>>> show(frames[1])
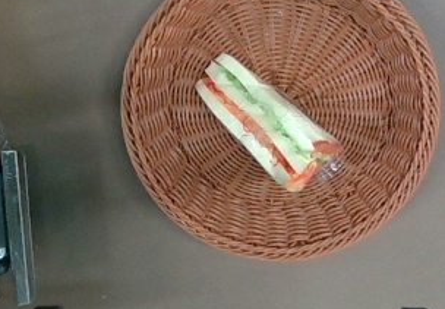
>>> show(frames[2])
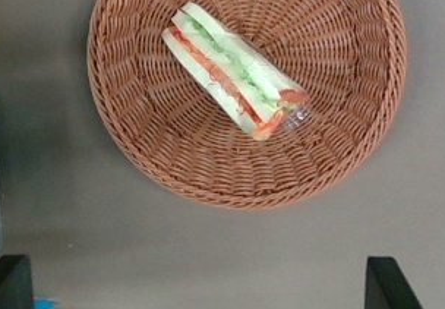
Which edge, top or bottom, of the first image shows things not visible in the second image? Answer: top
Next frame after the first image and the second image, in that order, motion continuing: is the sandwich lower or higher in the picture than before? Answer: higher
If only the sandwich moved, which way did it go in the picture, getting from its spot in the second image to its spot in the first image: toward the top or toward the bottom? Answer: toward the bottom
